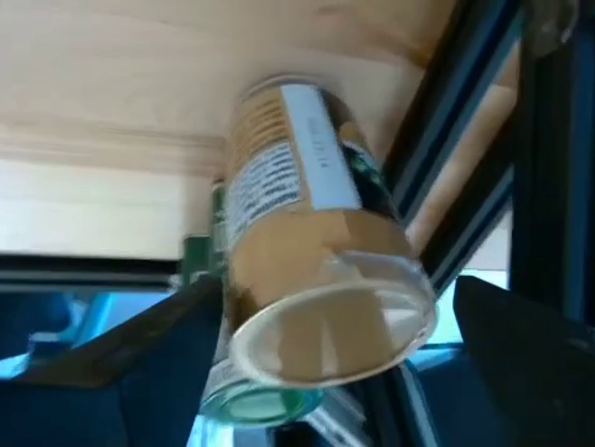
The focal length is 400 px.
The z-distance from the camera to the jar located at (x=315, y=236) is 108 millimetres.
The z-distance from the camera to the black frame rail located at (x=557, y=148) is 109 millimetres.
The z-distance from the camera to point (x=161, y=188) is 211 millimetres.
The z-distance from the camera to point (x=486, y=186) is 223 millimetres.
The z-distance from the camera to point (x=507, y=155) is 207 millimetres.
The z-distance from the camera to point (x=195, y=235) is 239 millimetres.
